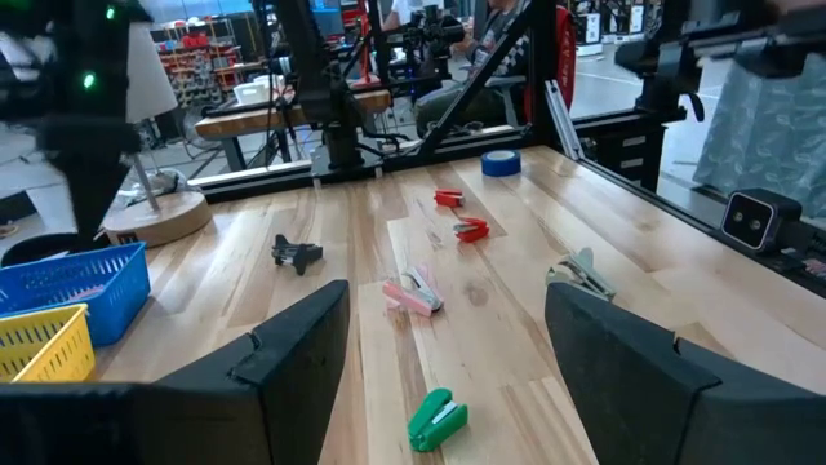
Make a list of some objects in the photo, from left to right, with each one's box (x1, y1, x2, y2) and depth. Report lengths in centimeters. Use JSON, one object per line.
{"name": "blue plastic basket", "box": [0, 243, 150, 346], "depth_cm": 39.4}
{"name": "yellow plastic basket", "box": [0, 304, 94, 382], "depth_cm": 31.0}
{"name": "round wooden base", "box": [103, 191, 212, 247], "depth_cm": 60.8}
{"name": "white bucket", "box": [234, 83, 268, 105], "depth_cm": 192.4}
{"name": "black plastic clamp", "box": [272, 234, 323, 275], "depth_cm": 47.5}
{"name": "pink stapler", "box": [383, 266, 443, 316], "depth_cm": 39.8}
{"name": "green stapler", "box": [408, 389, 468, 452], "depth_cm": 26.3}
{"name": "red stapler", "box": [434, 189, 465, 208], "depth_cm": 58.2}
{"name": "red stapler", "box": [453, 218, 489, 243], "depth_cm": 48.7}
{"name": "blue tape roll", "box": [481, 150, 521, 177], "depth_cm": 65.7}
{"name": "black camera", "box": [721, 189, 803, 253], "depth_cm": 38.8}

